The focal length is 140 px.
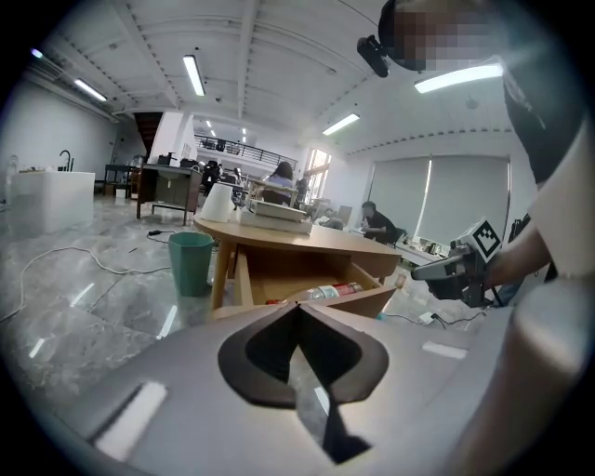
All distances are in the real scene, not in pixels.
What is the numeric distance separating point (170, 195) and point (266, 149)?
16.566 ft

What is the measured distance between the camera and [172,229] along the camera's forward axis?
1383 mm

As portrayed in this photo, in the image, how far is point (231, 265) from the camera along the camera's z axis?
34.1 cm

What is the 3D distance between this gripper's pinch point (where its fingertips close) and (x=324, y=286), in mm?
180

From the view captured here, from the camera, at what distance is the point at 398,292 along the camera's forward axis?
121.6 cm

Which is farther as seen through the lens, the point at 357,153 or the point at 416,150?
the point at 357,153

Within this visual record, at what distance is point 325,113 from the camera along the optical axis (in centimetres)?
265.9

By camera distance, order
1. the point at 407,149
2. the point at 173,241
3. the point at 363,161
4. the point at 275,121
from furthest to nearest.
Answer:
the point at 363,161 > the point at 275,121 > the point at 407,149 > the point at 173,241

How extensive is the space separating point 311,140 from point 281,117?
1.203m

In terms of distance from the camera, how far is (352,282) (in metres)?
0.413

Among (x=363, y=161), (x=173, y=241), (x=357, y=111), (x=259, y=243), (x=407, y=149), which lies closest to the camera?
(x=259, y=243)

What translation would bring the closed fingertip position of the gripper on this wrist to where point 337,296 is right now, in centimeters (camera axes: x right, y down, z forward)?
(7.5, 6.8, 15.5)

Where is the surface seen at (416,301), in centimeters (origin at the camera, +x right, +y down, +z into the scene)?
(117.2, 64.7, 106.0)

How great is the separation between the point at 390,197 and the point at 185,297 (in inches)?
170.65

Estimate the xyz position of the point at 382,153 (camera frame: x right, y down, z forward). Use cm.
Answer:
(248.0, -238.2, 335.3)

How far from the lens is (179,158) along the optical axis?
2978 millimetres

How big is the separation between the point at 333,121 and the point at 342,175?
2178 millimetres

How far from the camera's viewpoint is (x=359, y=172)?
415.6 centimetres

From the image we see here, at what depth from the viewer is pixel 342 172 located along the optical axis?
15.868ft

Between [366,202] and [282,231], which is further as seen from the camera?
[366,202]

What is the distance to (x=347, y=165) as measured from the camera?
4618 millimetres

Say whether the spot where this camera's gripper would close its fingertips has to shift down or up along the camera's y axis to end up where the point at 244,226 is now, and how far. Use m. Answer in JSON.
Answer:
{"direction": "up", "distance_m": 0.081}

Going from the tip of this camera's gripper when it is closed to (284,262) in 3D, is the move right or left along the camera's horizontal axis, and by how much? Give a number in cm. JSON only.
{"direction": "left", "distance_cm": 4.6}

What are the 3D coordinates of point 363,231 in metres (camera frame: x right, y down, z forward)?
(1.214, -0.091, 2.395)

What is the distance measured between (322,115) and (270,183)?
10.214ft

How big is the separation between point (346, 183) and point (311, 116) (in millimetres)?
2495
